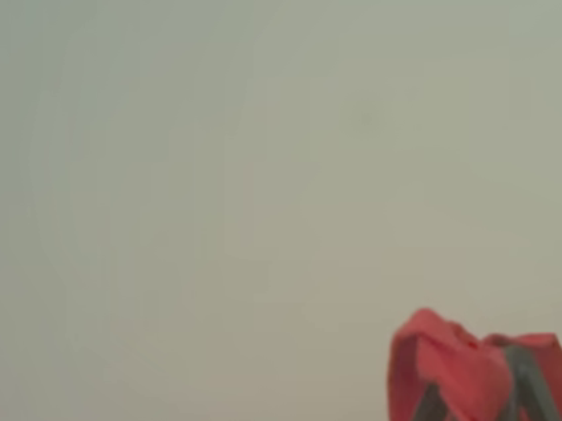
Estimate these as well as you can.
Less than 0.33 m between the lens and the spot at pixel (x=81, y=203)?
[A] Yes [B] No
A
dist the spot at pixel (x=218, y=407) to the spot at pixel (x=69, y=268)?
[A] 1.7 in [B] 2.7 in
B
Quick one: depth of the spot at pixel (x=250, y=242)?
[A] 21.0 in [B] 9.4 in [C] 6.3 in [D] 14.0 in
B
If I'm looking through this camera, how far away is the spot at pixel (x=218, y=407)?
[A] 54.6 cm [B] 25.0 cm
B
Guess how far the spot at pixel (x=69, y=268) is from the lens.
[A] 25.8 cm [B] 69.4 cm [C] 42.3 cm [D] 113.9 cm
A
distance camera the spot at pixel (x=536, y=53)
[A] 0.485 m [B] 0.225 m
B
